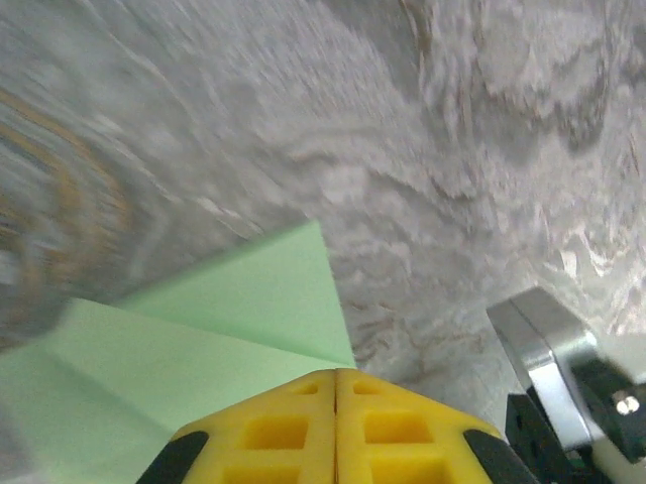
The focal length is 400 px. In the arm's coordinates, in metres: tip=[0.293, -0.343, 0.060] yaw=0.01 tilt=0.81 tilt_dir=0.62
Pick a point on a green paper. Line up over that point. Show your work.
Green paper: pixel (267, 294)
Where the gripper would land: (241, 349)
Error right in the picture: about 0.010 m
Error up in the picture: about 0.017 m
Picture right, in the arm's axes = (cos(yaw), sin(yaw)) = (cos(0.01), sin(0.01)) = (1.000, 0.010)
Picture up, in the arm's axes = (-sin(yaw), cos(yaw)) = (-0.010, 1.000)
Move = error right * picture right + error up * picture up = 0.010 * (1.000, 0.010) + 0.017 * (-0.010, 1.000) = (0.010, 0.017) m
New position = tip + move = (0.293, -0.343) + (0.010, 0.017) = (0.303, -0.326) m
Distance to move = sqrt(0.010^2 + 0.017^2) = 0.01972 m
Lined up to begin with (within 0.02 m)? 0.01972 < 0.02, so yes
